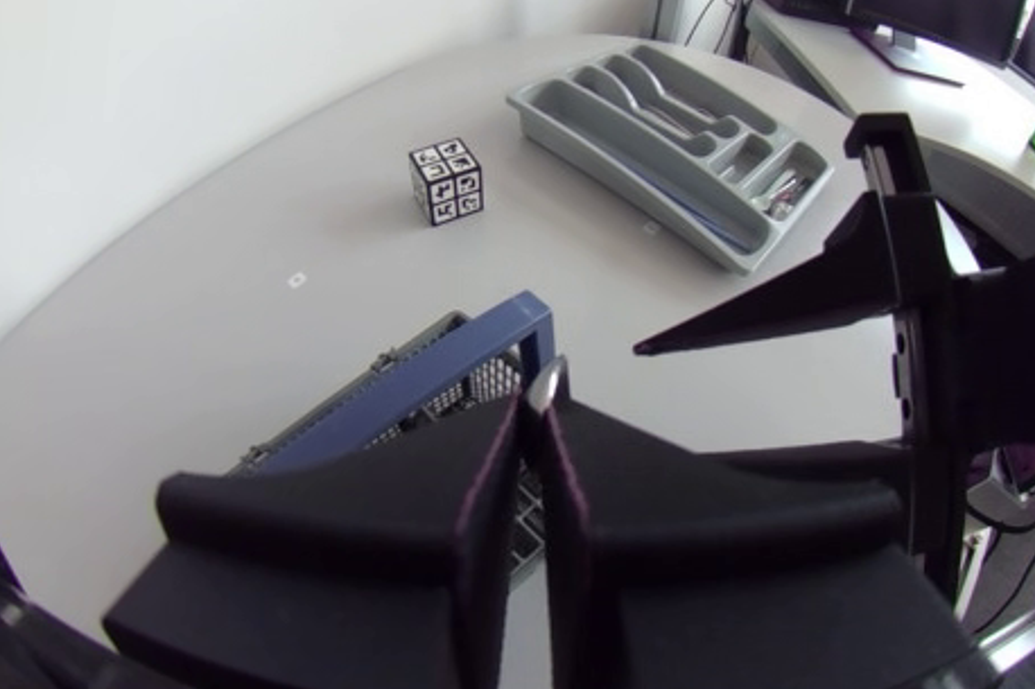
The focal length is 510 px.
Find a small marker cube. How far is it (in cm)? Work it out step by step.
Pixel: (446, 179)
Edges: (436, 142), (458, 218)
Apparent size = √((458 - 436)² + (218 - 142)²) = 79 px
Real size ≈ 8.5 cm
Distance = focal length · real size / apparent size = 510 · 8.5 / 79 = 54.9 cm
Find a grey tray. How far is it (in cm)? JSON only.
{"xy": [679, 120], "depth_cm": 67.7}
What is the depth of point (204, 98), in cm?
54.5
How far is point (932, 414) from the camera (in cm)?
10.5
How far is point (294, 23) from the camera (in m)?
0.59
